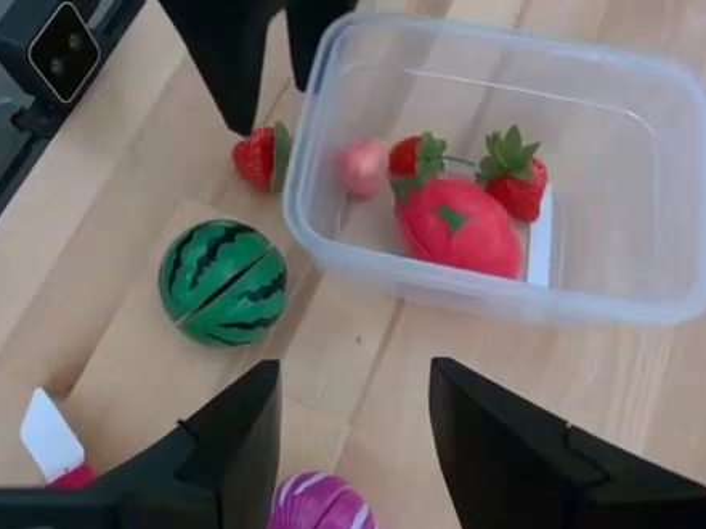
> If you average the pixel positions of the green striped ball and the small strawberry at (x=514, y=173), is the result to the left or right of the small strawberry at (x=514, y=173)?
Left
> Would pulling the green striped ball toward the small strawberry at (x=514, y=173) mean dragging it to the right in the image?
Yes
